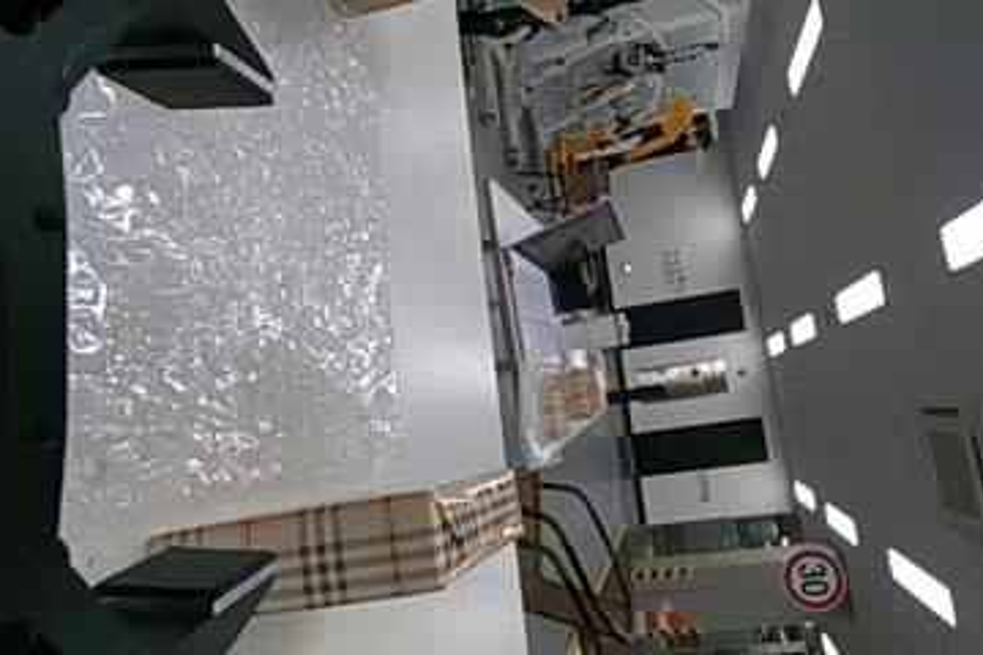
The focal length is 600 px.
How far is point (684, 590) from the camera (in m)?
7.638
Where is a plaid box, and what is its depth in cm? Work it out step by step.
Position in the image: (375, 549)
Edge pixels: (331, 505), (349, 605)
Size in the image = sqrt((349 - 331)^2 + (605 - 505)^2) = 102 px
Real size: about 3.1 cm
Distance = focal length * real size / size in the image = 600 * 3.1 / 102 = 18.2 cm
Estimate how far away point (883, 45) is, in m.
3.966
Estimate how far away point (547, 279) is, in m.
1.581
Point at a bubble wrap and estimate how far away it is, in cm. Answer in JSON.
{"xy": [233, 377], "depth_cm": 23.8}
